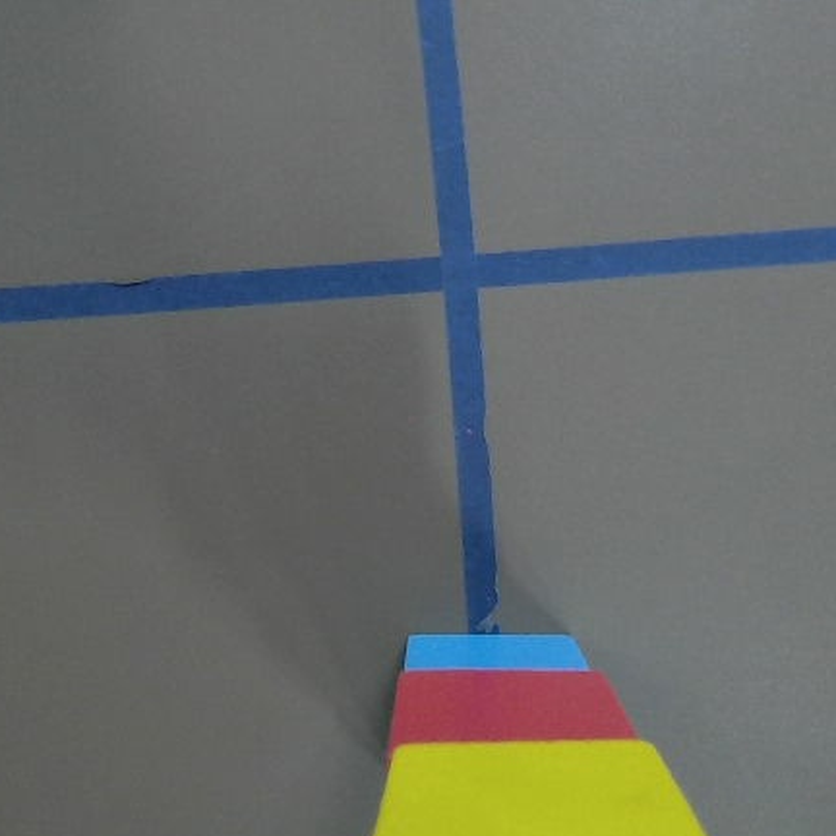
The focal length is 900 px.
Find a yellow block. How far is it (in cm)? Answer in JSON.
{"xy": [515, 817], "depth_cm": 14.5}
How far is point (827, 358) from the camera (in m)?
0.268
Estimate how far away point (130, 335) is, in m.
0.262
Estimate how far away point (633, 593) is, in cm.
27.2
